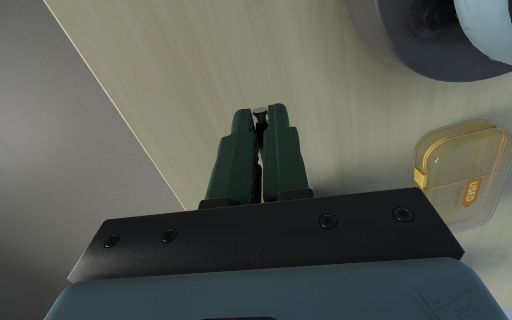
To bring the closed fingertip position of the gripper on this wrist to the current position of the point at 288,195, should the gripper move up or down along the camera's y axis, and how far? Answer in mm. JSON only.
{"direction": "down", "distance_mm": 34}

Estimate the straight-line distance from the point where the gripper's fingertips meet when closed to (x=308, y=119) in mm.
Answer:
79

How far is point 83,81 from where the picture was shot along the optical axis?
2.340 ft

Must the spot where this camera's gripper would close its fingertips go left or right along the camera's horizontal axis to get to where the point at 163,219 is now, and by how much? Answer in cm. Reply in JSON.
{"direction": "left", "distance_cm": 3.2}

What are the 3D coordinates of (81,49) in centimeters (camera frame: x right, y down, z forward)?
(-12.9, -8.2, 17.6)

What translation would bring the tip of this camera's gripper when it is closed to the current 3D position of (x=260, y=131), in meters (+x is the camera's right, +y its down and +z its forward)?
(-0.002, 0.004, -0.004)

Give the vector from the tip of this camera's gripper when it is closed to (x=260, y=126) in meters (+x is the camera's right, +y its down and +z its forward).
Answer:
(-0.002, 0.001, -0.005)

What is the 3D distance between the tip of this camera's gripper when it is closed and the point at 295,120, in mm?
73

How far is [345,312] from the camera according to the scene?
44mm

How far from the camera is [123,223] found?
0.074 metres

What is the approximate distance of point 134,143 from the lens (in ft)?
2.743

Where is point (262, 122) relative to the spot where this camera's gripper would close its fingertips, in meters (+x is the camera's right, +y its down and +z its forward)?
(-0.001, -0.001, -0.006)

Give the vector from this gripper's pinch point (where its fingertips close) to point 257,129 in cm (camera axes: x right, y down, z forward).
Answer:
(-0.4, 0.3, -0.3)

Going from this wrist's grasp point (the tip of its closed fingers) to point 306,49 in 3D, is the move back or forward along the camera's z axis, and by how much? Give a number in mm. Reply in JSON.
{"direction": "forward", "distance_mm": 32}

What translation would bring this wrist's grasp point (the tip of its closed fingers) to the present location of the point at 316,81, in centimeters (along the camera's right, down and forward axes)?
(4.6, -4.4, 4.6)

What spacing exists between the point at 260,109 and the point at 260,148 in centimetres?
2.6

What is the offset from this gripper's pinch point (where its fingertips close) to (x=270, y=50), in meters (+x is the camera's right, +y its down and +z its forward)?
(0.007, -0.062, 0.031)

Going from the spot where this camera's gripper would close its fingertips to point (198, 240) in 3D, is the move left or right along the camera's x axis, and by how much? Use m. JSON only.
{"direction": "left", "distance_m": 0.020}
